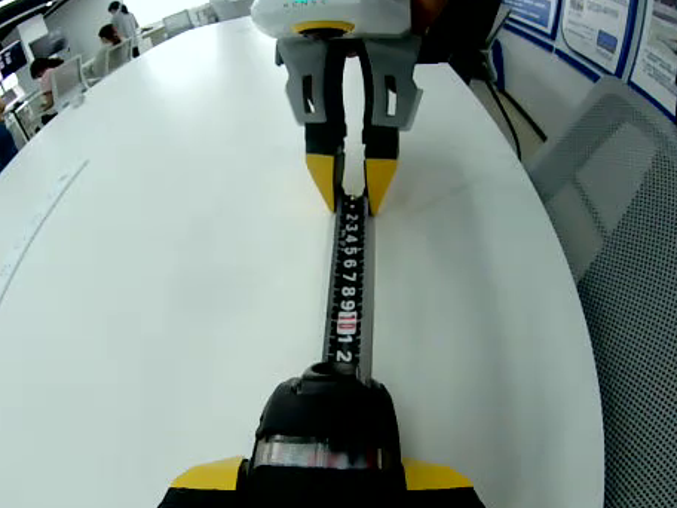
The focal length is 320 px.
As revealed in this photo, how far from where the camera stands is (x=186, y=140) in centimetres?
34.1

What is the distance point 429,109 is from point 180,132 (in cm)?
32.0

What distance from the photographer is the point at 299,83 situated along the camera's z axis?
7.52 inches

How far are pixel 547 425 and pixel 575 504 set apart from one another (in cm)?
5.8

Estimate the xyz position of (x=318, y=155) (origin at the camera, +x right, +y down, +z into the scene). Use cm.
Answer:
(-1.4, -6.9, 21.2)

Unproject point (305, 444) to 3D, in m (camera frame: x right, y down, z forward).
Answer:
(-0.009, 0.047, 0.069)

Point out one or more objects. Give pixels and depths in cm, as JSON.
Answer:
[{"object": "black tape measure case", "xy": [322, 474], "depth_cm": 6.5}, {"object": "blade", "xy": [348, 281], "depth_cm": 19.2}]

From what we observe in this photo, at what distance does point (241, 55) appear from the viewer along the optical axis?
24.00 inches

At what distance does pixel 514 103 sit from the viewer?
2.185m

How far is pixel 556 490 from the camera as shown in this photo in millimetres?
109

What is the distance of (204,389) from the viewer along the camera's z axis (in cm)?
15.7

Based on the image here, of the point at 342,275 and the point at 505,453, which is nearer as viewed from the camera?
the point at 505,453

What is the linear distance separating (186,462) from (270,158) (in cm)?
26.4

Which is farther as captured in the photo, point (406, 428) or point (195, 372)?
point (195, 372)

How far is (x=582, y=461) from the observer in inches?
4.58

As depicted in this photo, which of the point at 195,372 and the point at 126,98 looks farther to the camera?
the point at 126,98

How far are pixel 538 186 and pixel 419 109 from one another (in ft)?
0.564

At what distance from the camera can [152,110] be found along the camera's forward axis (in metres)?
0.441
